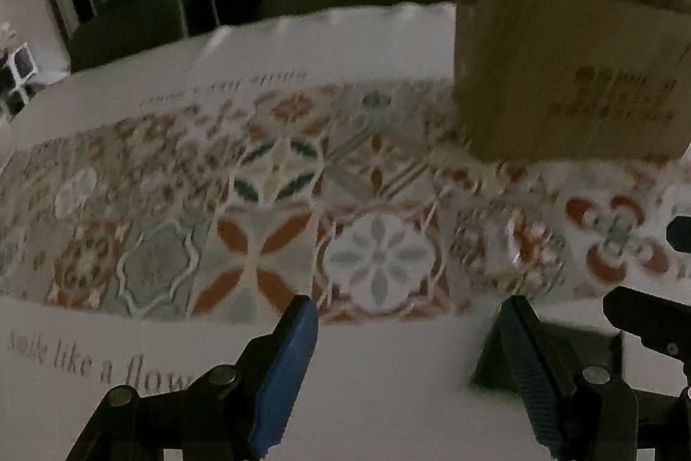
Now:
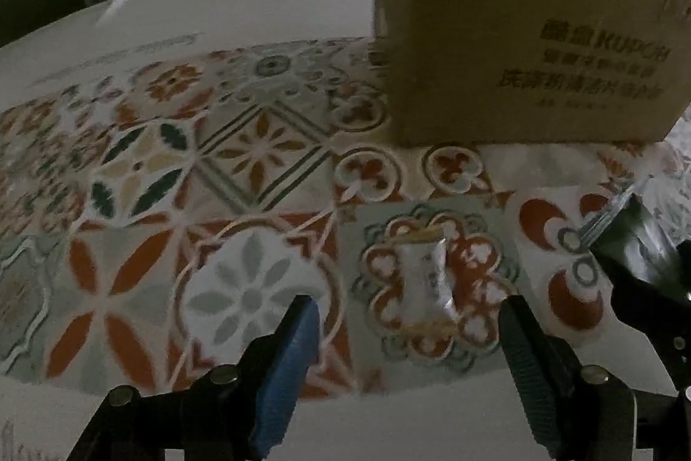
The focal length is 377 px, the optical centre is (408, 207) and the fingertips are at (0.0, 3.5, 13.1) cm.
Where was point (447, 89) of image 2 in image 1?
[512, 119]
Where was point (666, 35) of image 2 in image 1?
[670, 72]
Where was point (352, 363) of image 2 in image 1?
[450, 295]
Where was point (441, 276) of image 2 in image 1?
[511, 243]
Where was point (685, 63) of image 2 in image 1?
[690, 93]
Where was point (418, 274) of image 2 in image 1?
[495, 242]
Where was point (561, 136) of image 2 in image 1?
[597, 153]
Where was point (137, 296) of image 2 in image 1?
[285, 254]
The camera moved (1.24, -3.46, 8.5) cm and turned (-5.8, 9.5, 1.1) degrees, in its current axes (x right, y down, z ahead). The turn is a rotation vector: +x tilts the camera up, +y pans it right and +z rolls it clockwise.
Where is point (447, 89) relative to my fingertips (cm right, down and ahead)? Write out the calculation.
In image 1: (512, 119)
Lens distortion: too large to triangulate
Depth ≈ 19.4 cm
Right of the camera ≈ 2.1 cm
Down from the camera ≈ -6.3 cm
From the fingertips = (right, down, depth) − fingertips = (2.1, -6.3, 19.4) − (0.0, 3.5, 13.1) = (2.1, -9.8, 6.3) cm
Between the fingers? no
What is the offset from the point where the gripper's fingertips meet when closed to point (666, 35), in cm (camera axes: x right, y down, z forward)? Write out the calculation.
In image 1: (670, 72)
Lens distortion: too large to triangulate
Depth ≈ 17.2 cm
Right of the camera ≈ 15.7 cm
Down from the camera ≈ -10.4 cm
From the fingertips = (right, down, depth) − fingertips = (15.7, -10.4, 17.2) − (0.0, 3.5, 13.1) = (15.7, -13.9, 4.1) cm
Between the fingers? no
